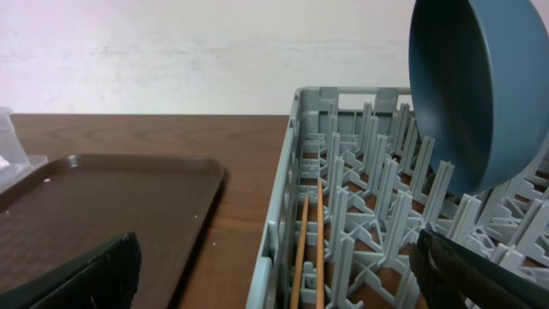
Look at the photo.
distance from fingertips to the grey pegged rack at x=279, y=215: 118 mm.
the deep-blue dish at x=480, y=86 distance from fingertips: 293 mm.
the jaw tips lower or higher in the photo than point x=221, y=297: Higher.
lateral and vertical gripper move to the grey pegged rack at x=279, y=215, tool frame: 5 mm right / 60 mm down.
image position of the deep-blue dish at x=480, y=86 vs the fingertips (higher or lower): Higher.
